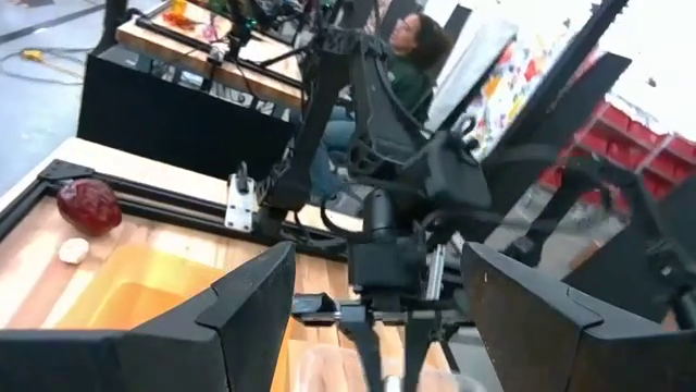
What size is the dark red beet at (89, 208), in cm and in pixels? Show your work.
Actual size ~ 8.8 cm
Opposite edges: (76, 181), (103, 234)
Apparent size = sqrt((103 - 76)**2 + (234 - 181)**2) = 59 px
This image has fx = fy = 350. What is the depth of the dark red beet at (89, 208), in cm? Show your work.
Distance = focal length * actual size / apparent size = 350 * 8.8 / 59 = 52.2 cm
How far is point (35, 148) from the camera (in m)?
1.802
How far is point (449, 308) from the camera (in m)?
0.309
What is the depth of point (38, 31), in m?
2.762
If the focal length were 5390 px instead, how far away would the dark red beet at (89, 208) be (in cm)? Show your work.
Distance = focal length * actual size / apparent size = 5390 * 8.8 / 59 = 803.9 cm
